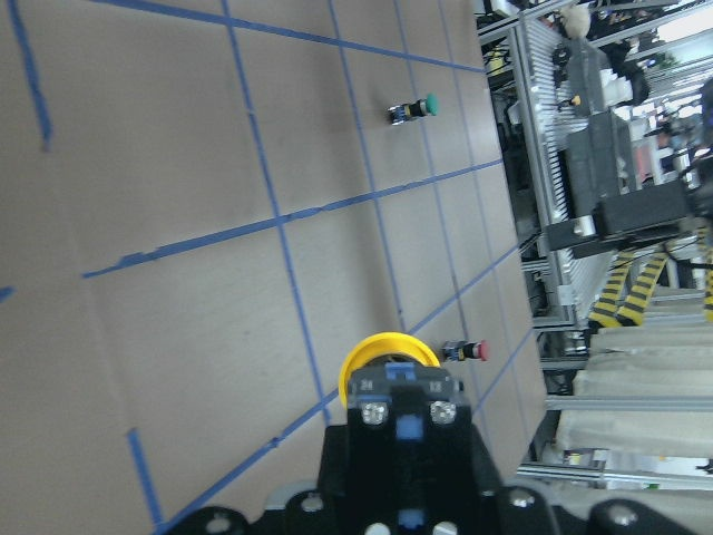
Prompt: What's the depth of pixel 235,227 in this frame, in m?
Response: The camera is 0.570 m from pixel 235,227.

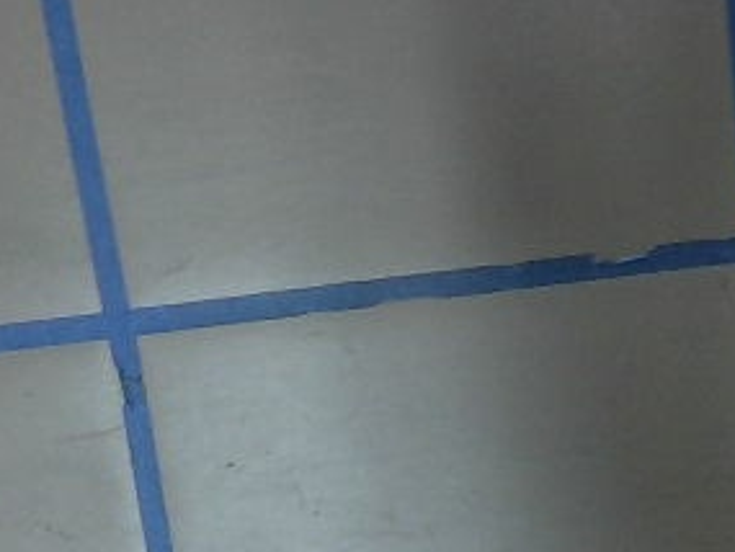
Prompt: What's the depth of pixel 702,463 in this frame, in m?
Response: The camera is 0.442 m from pixel 702,463.

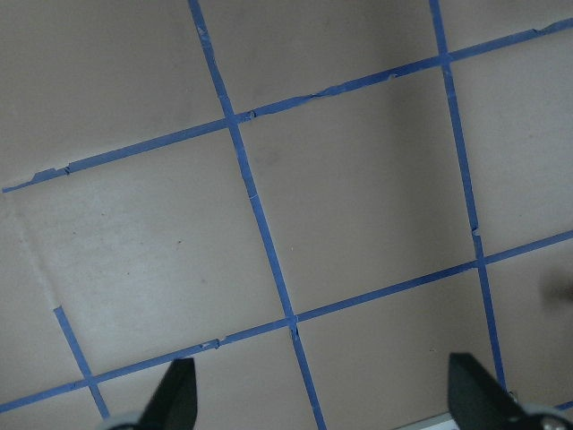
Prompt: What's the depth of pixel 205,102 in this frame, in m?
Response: The camera is 0.434 m from pixel 205,102.

